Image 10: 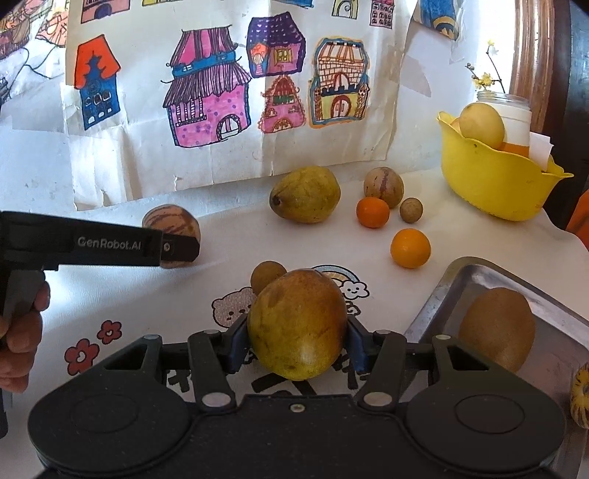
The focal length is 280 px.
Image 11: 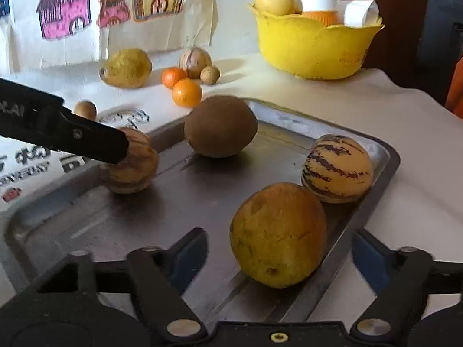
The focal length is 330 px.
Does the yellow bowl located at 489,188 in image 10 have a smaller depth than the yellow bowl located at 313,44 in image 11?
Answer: Yes.
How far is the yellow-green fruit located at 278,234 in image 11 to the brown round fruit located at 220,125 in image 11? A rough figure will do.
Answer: 0.14m.
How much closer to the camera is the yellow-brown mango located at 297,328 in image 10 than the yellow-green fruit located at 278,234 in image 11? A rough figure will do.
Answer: 0.04m.
